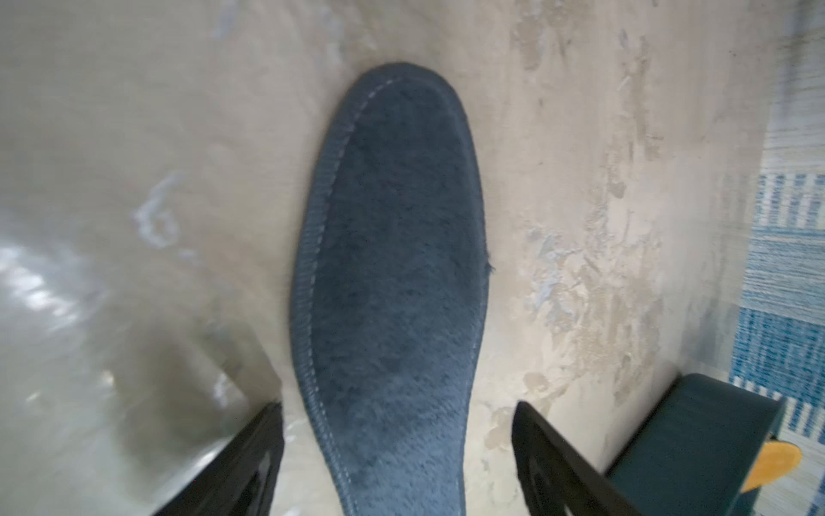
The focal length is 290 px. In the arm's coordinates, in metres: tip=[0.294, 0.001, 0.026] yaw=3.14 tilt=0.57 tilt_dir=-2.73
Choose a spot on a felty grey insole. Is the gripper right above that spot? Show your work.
Felty grey insole: at (391, 267)
Going straight down, the gripper lands at: (391, 401)
Gap right in the image ≈ 0.001 m
Gap up in the image ≈ 0.045 m
Image right, in the arm's axes = (cos(yaw), sin(yaw)) = (cos(3.14), sin(3.14)) = (-1.000, 0.002)
Image up, in the arm's axes = (-sin(yaw), cos(yaw)) = (-0.002, -1.000)
Move = gap right × image right + gap up × image up = 0.001 × (-1.000, 0.002) + 0.045 × (-0.002, -1.000) = (-0.001, -0.045) m
Goal = tip + move = (0.294, 0.001) + (-0.001, -0.045) = (0.293, -0.044) m
Length of the move = √((-0.001)² + (-0.045)²) = 0.045 m
Lined up (within 0.02 m)? 0.045 ≥ 0.02, so no
